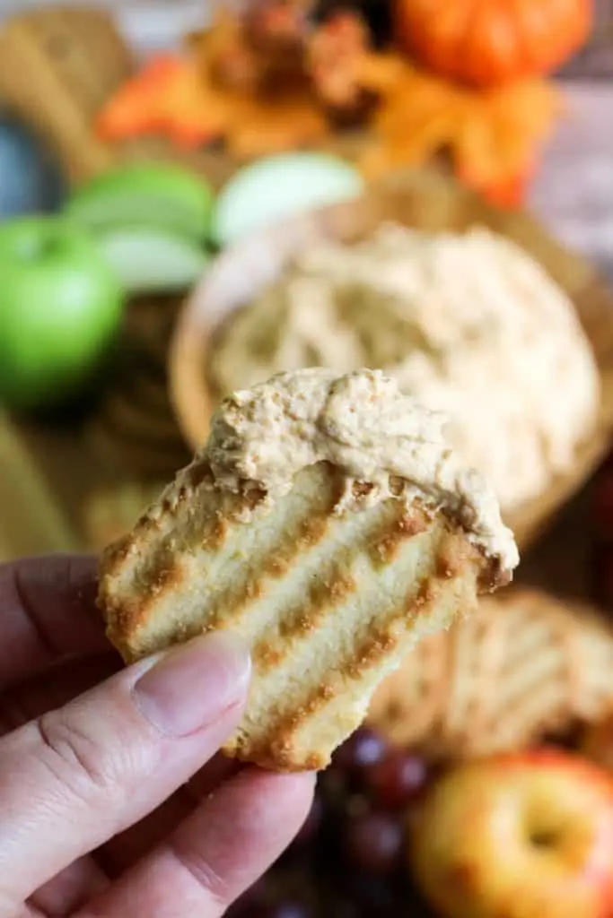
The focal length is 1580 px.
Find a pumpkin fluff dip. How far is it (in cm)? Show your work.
Location: (435, 342)
Endpoints: (265, 290), (599, 397)
Size in the image = sqrt((599 - 265)^2 + (397 - 290)^2) = 351 px
Physical size: about 11.4 cm
Distance from the camera = focal length * physical size / size in the image = 1580 * 11.4 / 351 = 51.3 cm
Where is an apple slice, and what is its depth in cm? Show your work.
Location: (279, 191)
Endpoints: (212, 220), (353, 167)
Size in the image = sqrt((353 - 212)^2 + (220 - 167)^2) = 151 px
Physical size: about 5.9 cm
Distance from the camera = focal length * physical size / size in the image = 1580 * 5.9 / 151 = 61.7 cm
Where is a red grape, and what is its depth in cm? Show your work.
Location: (397, 778)
Endpoints: (373, 795), (423, 759)
Size in the image = sqrt((423 - 373)^2 + (795 - 759)^2) = 62 px
Physical size: about 1.8 cm
Distance from the camera = focal length * physical size / size in the image = 1580 * 1.8 / 62 = 45.9 cm
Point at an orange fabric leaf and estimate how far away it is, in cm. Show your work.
Location: (459, 126)
Endpoints: (375, 114), (540, 142)
Size in the image = sqrt((540 - 375)^2 + (142 - 114)^2) = 167 px
Physical size: about 7.1 cm
Distance from the camera = focal length * physical size / size in the image = 1580 * 7.1 / 167 = 67.2 cm
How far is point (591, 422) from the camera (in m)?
0.519
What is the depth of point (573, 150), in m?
0.689
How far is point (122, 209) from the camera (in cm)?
61.7
